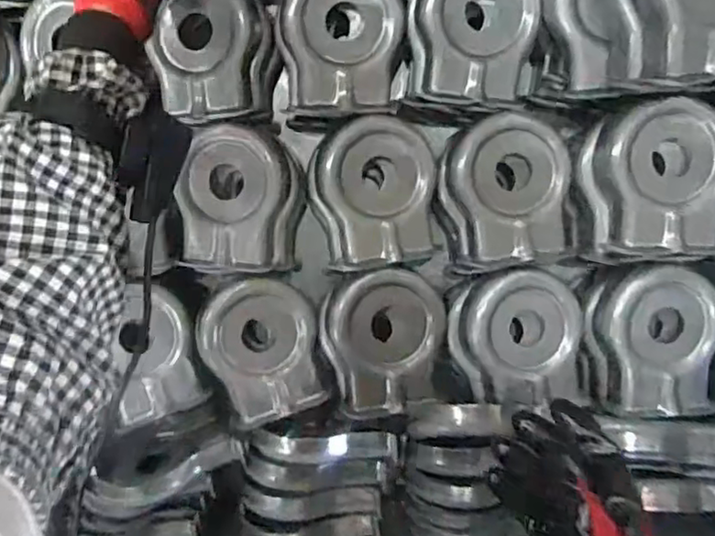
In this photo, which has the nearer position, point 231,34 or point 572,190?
point 231,34

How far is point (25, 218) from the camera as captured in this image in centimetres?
30.6

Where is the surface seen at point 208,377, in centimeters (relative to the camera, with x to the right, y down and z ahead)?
(-13.8, 9.9, 57.8)

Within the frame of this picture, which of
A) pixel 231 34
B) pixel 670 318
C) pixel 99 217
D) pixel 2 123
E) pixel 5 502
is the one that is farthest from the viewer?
pixel 670 318

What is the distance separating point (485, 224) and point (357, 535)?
283 mm

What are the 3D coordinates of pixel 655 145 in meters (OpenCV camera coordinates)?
(0.228, -0.097, 0.515)

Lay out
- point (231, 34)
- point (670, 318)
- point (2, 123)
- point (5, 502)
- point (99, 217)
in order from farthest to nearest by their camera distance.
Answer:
point (670, 318) → point (231, 34) → point (99, 217) → point (2, 123) → point (5, 502)

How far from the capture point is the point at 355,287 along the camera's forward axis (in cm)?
53.9

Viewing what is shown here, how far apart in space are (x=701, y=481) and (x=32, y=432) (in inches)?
20.11

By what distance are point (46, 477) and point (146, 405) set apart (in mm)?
304

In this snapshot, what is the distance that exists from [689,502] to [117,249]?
481mm

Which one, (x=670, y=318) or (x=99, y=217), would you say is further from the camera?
(x=670, y=318)

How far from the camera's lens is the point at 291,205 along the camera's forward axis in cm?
55.8

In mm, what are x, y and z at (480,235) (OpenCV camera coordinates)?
(99, -28, 537)

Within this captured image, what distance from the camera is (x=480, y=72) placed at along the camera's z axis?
51.6cm

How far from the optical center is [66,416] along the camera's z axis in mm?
277

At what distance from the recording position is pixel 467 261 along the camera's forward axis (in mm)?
557

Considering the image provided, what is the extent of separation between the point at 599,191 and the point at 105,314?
39.6 cm

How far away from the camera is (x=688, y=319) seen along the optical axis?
0.559m

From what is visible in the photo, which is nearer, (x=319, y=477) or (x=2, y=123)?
(x=2, y=123)

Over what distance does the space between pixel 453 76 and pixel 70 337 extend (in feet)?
1.174

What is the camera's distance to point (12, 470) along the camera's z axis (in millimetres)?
234

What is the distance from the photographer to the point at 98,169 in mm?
346
